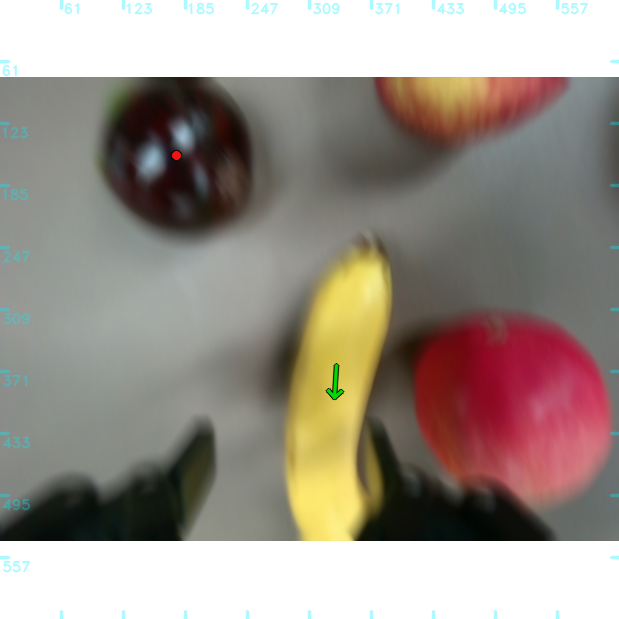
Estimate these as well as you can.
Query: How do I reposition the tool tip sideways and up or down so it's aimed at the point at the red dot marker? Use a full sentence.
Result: The end effector points straight at the point at the red dot marker after shifting 3.8 centimeters to the left and 12.1 centimeters up.
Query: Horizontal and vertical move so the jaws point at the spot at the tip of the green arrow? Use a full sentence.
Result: In its own frame, the gripper should go toward the spot at the tip of the green arrow by 2.0 centimeters to the right and 2.5 centimeters up.
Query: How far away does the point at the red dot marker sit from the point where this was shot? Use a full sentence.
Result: Looking through the camera, the point at the red dot marker is about 13.3 centimeters away.
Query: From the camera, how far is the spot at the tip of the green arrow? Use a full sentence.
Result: As far as I can tell, the spot at the tip of the green arrow is 16.6 centimeters from the camera.
